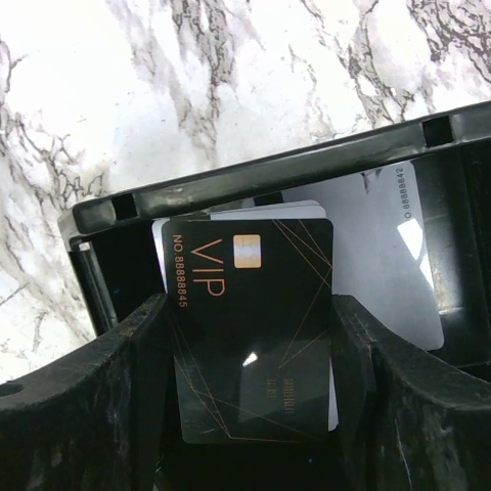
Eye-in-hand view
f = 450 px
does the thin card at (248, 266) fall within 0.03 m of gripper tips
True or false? True
